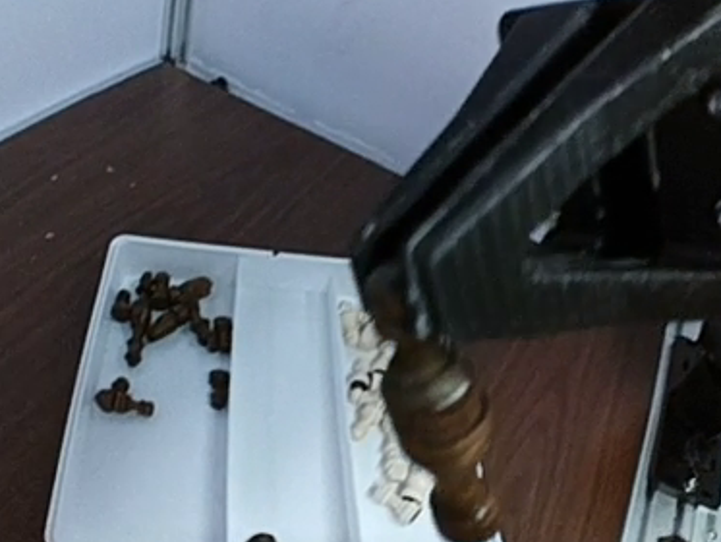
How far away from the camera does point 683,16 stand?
0.310ft

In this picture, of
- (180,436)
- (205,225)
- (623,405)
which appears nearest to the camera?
(180,436)

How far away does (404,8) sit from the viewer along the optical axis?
27.35 inches

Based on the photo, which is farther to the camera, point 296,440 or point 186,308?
point 186,308

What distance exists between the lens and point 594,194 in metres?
0.13

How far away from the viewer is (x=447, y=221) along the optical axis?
87 millimetres

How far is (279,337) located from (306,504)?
0.15 m

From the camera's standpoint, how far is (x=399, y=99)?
761 millimetres

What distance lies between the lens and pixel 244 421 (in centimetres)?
45.7

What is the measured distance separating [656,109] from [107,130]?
2.264 feet

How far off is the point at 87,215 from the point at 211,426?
0.26 meters

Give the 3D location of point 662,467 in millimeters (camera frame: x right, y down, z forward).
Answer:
(242, 165, 477)

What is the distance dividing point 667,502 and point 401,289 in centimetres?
47.9

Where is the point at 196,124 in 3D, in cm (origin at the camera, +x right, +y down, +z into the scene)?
(-19.3, -16.5, 72.8)

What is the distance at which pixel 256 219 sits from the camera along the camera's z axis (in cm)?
62.7

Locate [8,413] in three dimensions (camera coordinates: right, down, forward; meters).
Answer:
(-0.255, 0.102, 0.418)

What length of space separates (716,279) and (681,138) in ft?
0.09

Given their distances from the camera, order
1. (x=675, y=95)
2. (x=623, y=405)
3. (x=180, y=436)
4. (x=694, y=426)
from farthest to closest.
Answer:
1. (x=623, y=405)
2. (x=694, y=426)
3. (x=180, y=436)
4. (x=675, y=95)

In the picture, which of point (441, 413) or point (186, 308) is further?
point (186, 308)

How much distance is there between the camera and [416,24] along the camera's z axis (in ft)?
2.29

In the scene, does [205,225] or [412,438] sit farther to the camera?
[205,225]

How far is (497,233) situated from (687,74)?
0.141ft

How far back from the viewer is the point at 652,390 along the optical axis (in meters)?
0.56
